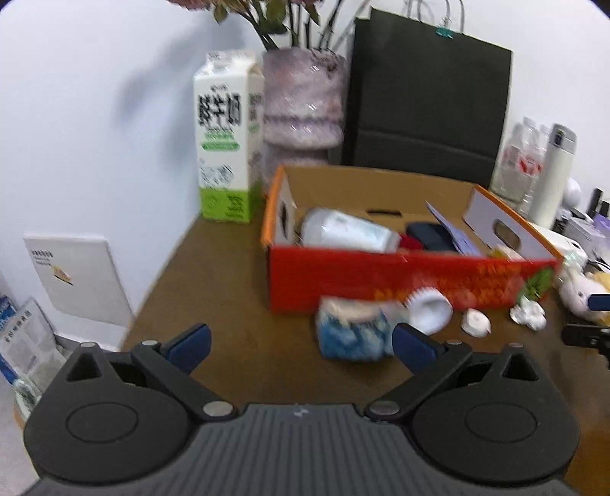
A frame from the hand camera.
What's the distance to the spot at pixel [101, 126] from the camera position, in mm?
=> about 463 millimetres
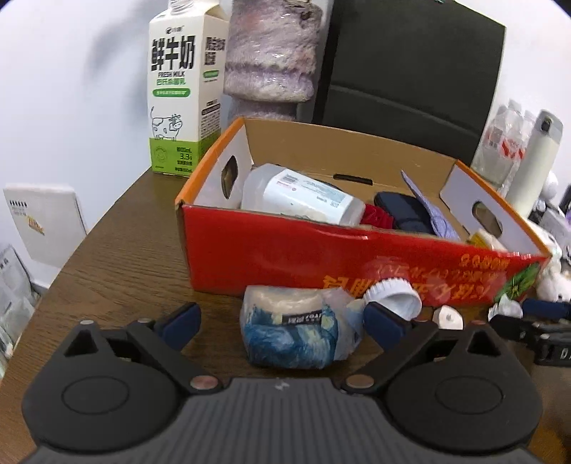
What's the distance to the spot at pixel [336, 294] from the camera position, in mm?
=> about 156 millimetres
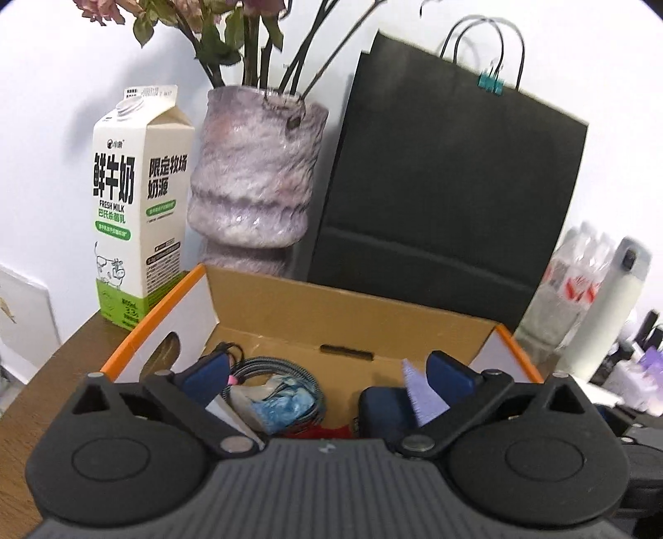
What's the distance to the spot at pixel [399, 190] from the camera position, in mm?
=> about 277 millimetres
